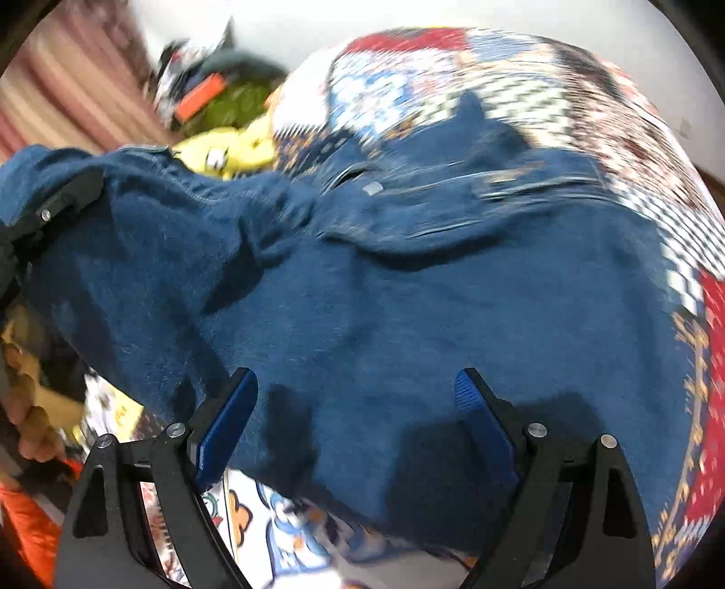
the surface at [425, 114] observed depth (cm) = 25.5
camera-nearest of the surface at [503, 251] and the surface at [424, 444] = surface at [424, 444]
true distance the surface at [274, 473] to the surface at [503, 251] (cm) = 17.8
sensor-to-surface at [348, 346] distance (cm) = 15.0
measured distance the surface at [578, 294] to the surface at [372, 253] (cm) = 12.6
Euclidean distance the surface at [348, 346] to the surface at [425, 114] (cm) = 26.9
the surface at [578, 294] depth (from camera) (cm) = 11.7
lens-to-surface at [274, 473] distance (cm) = 12.3
